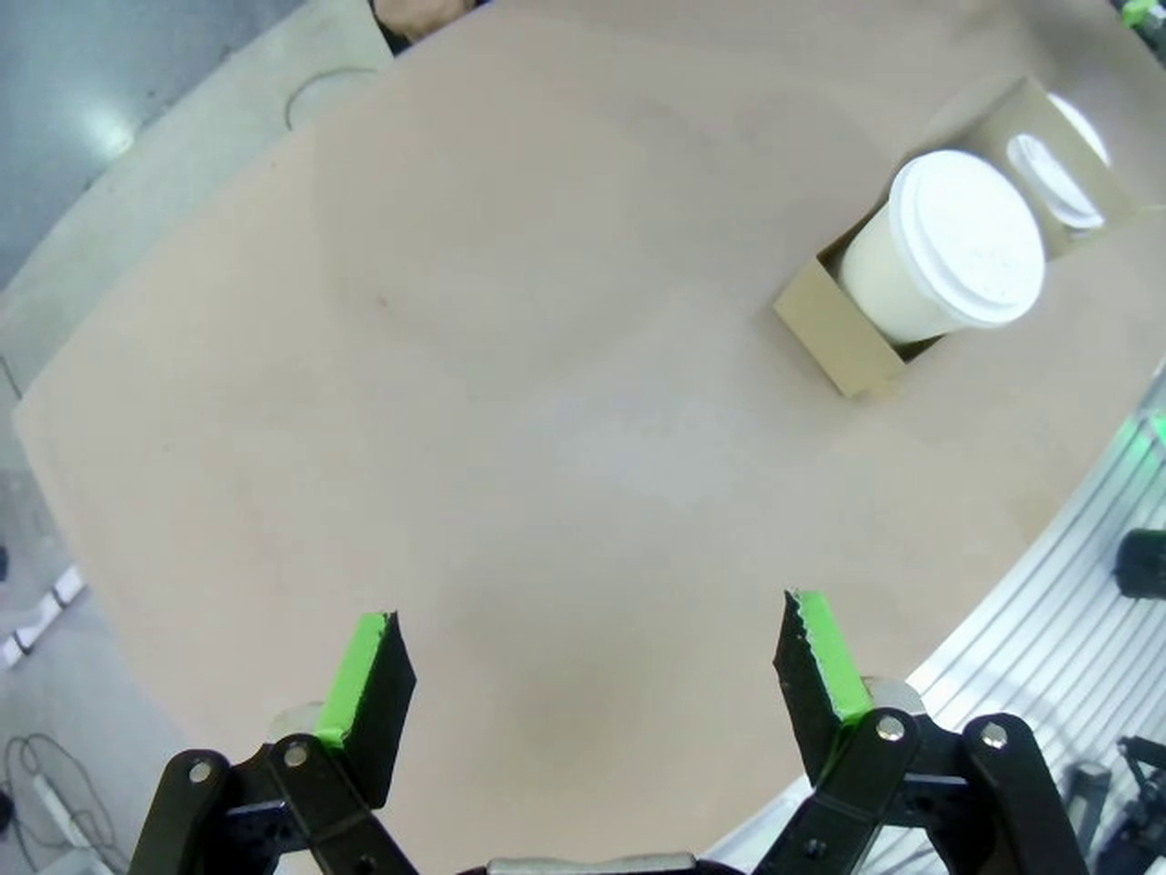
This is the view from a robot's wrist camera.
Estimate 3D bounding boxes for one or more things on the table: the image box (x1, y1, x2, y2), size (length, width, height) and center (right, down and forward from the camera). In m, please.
cardboard cup carrier: [774, 78, 1137, 397], [0.333, 0.103, 0.210], [0.272, -0.174, 0.342] m

